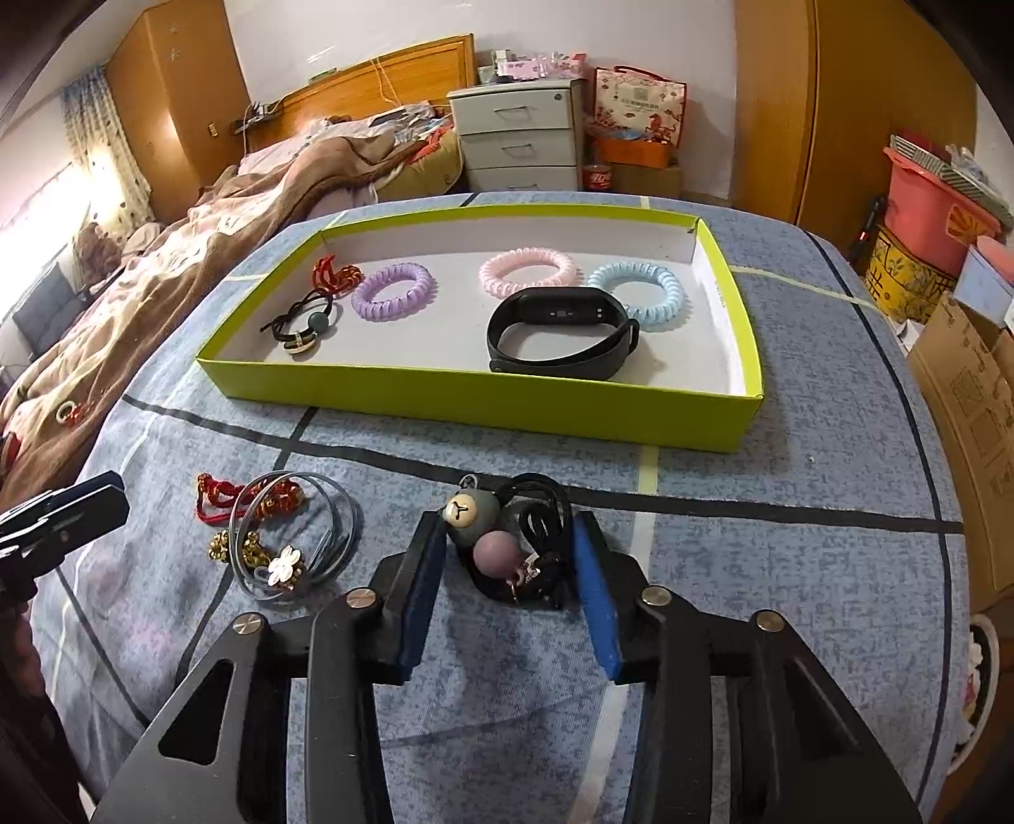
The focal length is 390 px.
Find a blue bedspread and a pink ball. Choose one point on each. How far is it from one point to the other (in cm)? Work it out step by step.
Blue bedspread: at (832, 519), depth: about 10.6 cm
Pink ball: at (498, 556), depth: about 11.0 cm
Offset in the image plane: about 12.6 cm
Depth offset = 11.0 - 10.6 = 0.4 cm
Straight-line distance = sqrt(offset in the image plane^2 + depth offset^2) = sqrt(12.6^2 + 0.4^2) = 12.6 cm
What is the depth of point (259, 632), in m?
0.06
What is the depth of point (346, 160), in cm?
78.1
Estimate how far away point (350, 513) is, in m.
0.14
